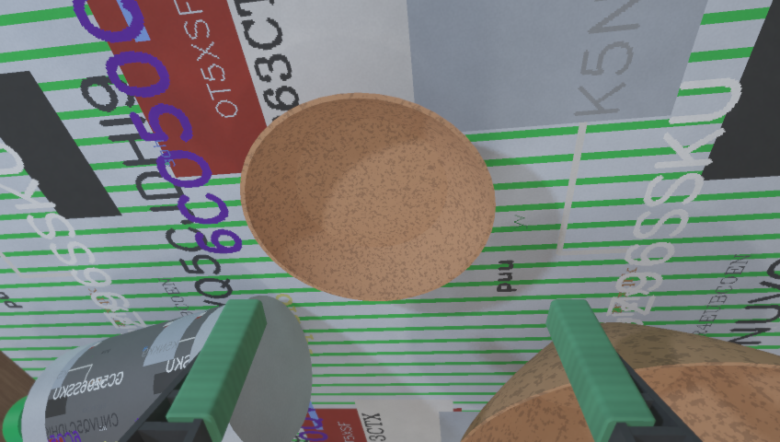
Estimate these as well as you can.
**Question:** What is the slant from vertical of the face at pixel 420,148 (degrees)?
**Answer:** 90°

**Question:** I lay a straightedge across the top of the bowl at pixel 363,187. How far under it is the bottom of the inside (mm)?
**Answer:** 17mm

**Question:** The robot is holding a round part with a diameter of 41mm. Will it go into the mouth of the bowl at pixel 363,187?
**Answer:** yes

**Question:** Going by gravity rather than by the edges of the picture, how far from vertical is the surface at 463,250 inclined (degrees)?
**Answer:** 35°

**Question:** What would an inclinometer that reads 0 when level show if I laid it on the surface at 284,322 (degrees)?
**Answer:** 90°

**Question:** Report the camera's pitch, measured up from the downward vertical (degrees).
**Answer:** 38°

